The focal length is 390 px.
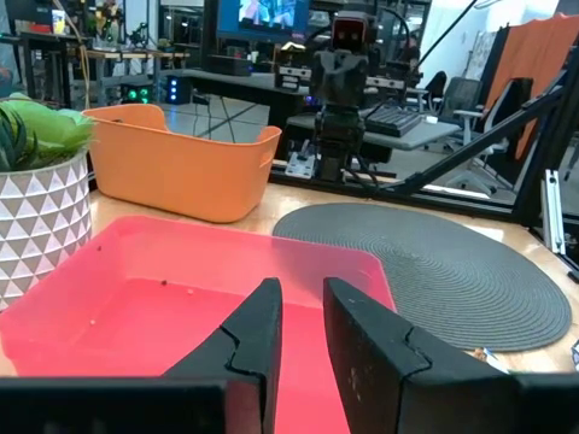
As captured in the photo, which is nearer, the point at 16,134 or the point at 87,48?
the point at 16,134

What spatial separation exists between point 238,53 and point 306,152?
0.58 m

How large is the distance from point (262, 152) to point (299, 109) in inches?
25.45

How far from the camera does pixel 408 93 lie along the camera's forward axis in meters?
0.54

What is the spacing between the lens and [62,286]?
0.28 m

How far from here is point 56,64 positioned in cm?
349.5

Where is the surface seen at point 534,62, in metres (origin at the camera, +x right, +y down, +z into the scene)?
(2.125, -1.346, 3.523)

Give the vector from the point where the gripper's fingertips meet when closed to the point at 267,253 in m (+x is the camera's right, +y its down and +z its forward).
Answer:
(-0.025, 0.016, 0.272)

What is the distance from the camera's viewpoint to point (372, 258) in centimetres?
36.5

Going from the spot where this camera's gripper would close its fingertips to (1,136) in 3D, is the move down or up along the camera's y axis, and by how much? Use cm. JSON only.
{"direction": "up", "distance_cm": 8.1}

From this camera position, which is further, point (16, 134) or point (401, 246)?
point (401, 246)

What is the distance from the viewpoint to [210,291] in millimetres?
396

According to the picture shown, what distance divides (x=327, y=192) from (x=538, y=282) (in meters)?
0.37

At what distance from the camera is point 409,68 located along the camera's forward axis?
52.3 cm

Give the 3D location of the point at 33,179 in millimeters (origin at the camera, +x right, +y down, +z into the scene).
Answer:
(-201, -30, 291)

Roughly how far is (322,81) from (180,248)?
0.953ft

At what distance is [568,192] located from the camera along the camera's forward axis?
383.1 centimetres

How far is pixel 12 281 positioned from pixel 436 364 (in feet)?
1.17

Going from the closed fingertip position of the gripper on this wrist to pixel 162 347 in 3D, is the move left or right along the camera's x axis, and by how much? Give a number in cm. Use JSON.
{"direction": "left", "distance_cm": 10.8}

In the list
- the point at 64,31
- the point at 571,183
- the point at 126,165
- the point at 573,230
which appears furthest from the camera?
the point at 571,183

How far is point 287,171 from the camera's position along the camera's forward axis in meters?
0.79

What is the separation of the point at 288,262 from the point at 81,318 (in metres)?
0.19

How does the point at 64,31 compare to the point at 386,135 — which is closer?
the point at 386,135

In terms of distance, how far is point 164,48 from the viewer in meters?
4.37

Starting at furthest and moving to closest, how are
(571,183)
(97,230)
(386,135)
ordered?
(571,183), (386,135), (97,230)

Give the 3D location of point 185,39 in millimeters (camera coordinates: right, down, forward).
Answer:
(-1190, -2019, 4364)

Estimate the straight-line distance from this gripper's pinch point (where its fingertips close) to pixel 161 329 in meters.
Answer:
0.26
